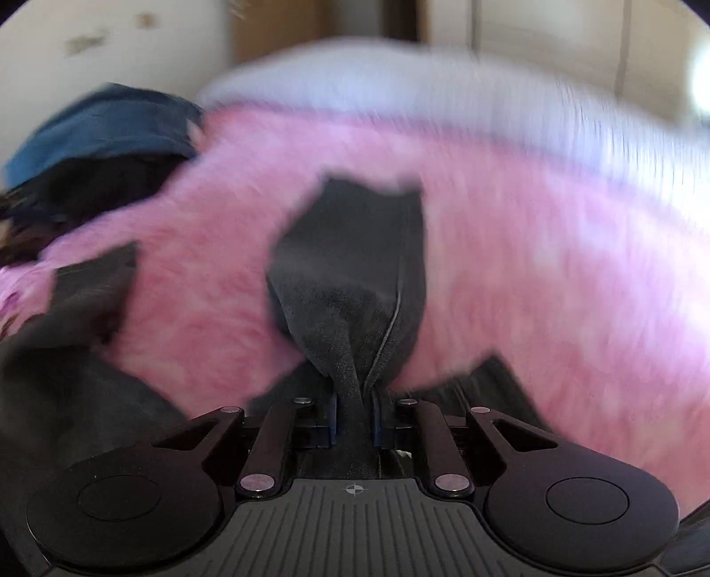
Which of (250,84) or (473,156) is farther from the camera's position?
(250,84)

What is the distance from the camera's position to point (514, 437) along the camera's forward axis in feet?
0.227

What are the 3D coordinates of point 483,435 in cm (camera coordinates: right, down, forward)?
(3.3, 3.1, 6.7)

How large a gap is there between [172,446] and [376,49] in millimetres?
710

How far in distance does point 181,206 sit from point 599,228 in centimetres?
49.8

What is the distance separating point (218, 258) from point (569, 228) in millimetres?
358

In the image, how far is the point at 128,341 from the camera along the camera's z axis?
20.6cm

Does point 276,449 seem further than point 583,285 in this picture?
No

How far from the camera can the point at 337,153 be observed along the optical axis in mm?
413

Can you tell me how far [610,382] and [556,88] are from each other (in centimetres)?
48.1

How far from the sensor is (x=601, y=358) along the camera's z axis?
0.183m

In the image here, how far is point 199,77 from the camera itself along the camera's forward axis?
119.5cm

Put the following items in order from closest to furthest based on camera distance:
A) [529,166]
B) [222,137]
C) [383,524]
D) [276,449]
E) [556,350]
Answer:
[383,524] < [276,449] < [556,350] < [529,166] < [222,137]

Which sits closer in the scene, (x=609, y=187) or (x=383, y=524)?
(x=383, y=524)

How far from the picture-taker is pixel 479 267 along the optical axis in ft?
0.827

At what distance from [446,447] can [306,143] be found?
1.567 ft

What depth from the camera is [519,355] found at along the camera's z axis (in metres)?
0.194

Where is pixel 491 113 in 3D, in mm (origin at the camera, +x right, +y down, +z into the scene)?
(237, -308, 424)

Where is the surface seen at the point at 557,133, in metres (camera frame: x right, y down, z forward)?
(0.328, -0.264, 0.374)

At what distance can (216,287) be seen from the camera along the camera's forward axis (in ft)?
0.831

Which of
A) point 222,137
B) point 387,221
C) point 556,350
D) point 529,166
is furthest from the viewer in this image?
point 222,137

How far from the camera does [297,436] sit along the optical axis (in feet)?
0.256

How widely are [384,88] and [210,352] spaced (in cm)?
54.7
